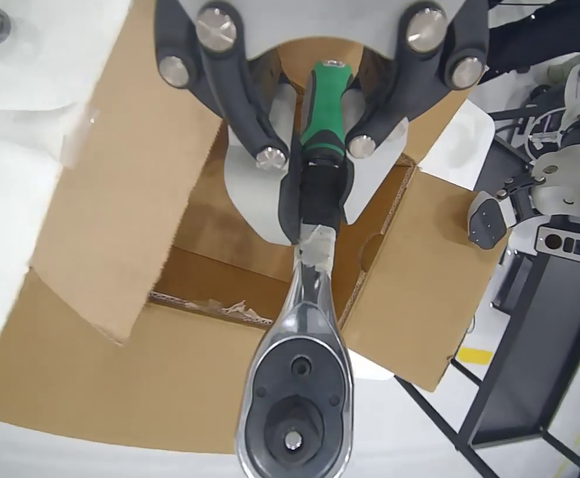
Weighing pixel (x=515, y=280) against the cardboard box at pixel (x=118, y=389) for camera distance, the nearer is the cardboard box at pixel (x=118, y=389).
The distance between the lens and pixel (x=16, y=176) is 339 millimeters.
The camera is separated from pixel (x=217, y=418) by 274 millimeters.
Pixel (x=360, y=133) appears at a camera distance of 79 millimeters.
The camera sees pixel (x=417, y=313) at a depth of 287 millimeters.
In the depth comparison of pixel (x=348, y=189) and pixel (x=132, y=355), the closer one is pixel (x=348, y=189).
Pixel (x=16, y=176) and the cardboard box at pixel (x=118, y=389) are 290 millimeters apart.
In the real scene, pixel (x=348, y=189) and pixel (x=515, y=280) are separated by 1833 millimeters, point to point.
